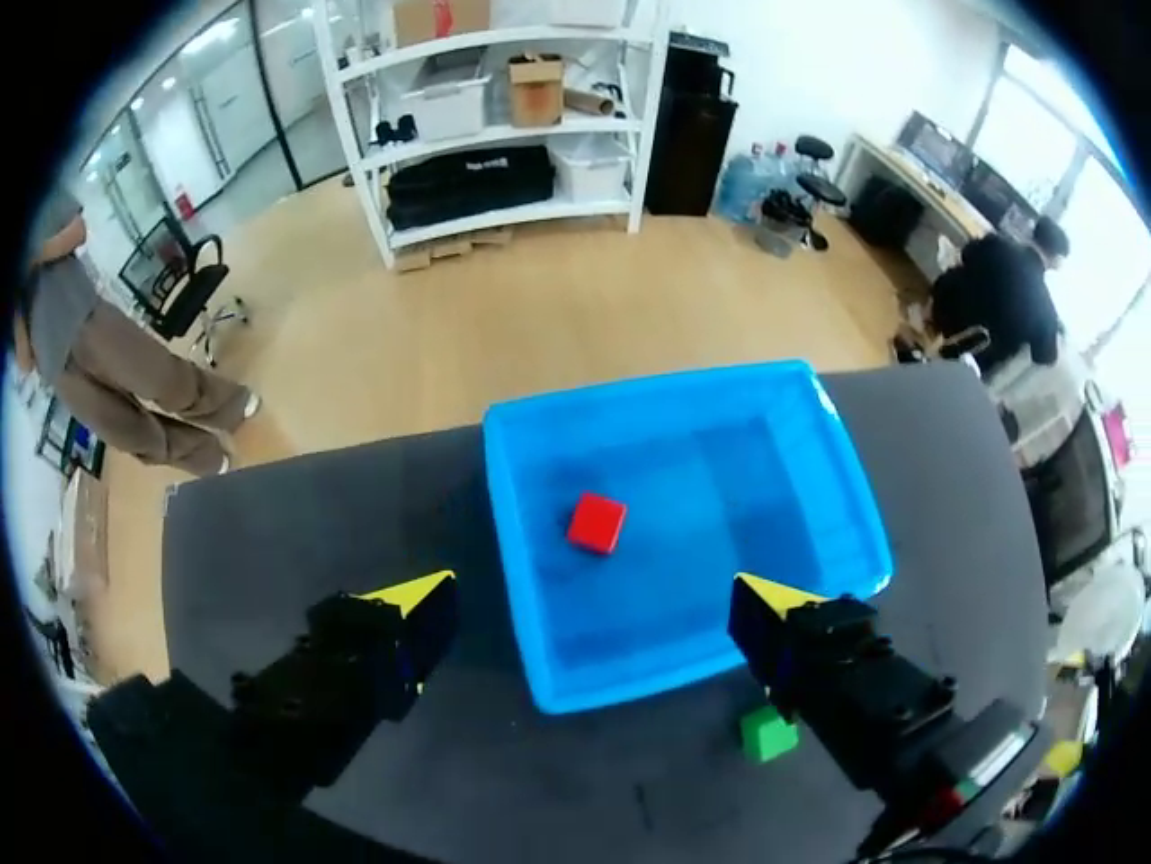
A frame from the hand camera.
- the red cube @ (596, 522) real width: 3.0 centimeters
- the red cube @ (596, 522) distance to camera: 22.1 centimeters
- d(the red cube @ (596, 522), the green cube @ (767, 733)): 18.4 centimeters
